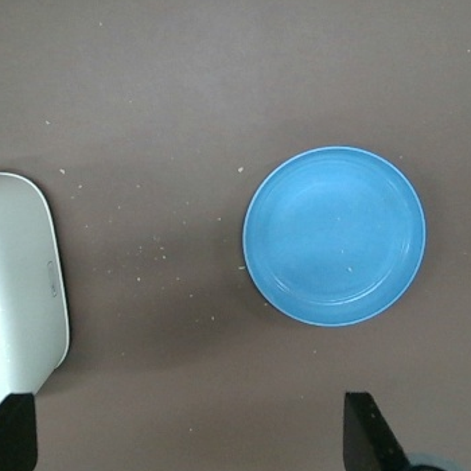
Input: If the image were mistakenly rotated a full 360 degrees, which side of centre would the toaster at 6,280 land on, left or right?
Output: left
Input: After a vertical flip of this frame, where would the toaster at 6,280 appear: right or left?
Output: left
